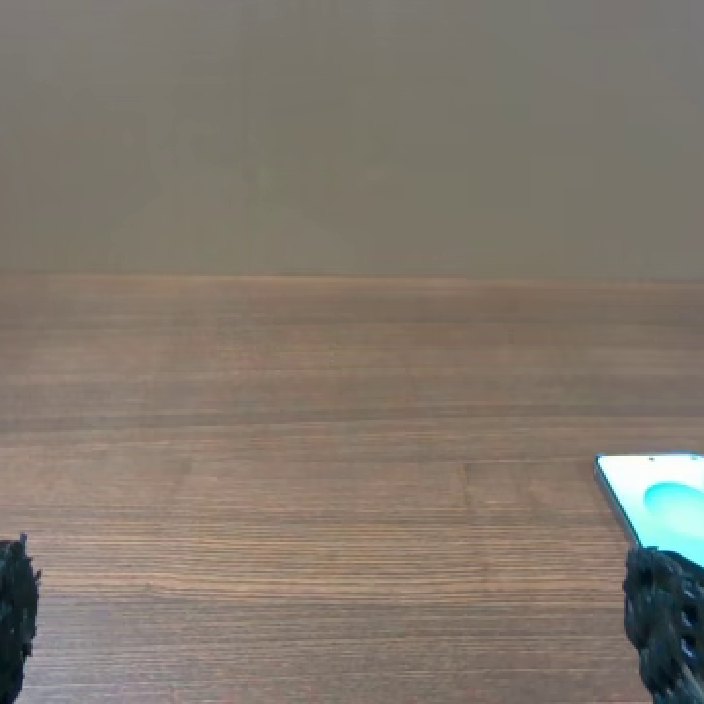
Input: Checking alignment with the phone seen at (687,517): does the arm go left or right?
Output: right
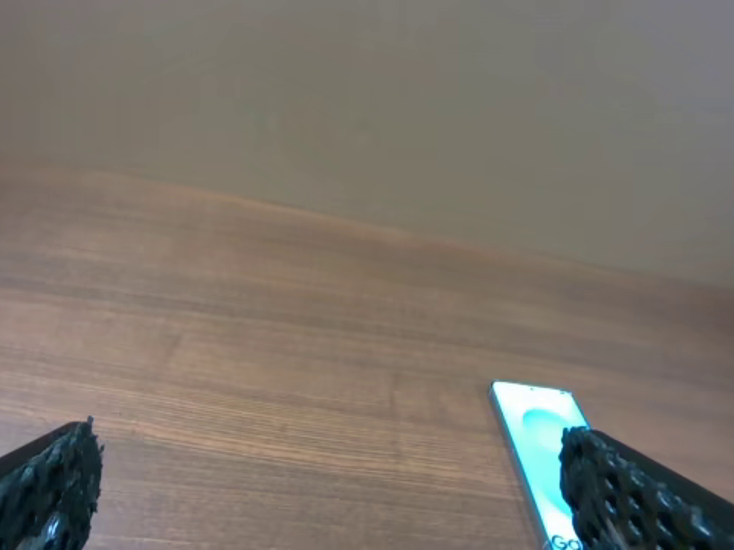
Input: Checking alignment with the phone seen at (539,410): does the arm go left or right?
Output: right
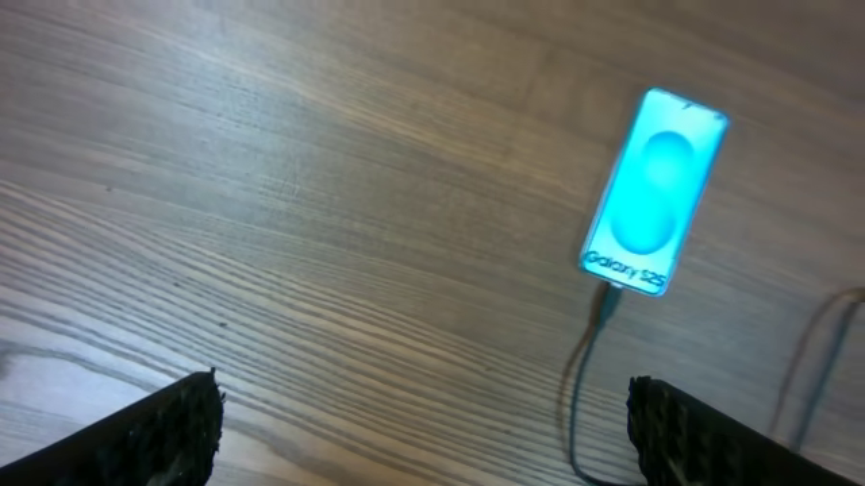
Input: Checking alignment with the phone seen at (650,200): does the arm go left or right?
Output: right
